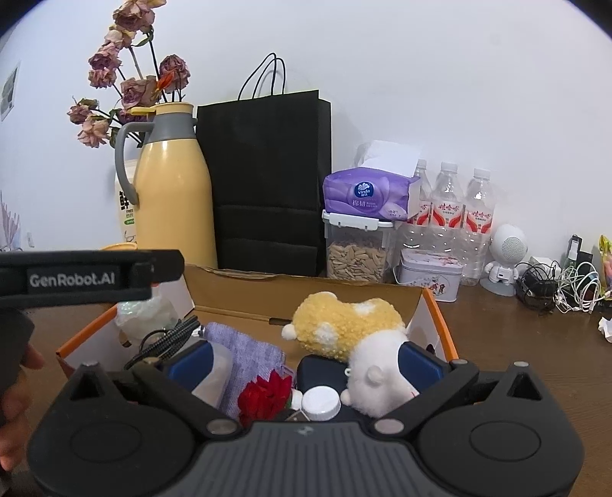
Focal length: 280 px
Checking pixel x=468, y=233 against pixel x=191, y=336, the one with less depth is pixel x=191, y=336.
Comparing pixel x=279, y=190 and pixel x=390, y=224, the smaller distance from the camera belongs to pixel x=390, y=224.
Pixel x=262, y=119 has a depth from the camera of 42.8cm.
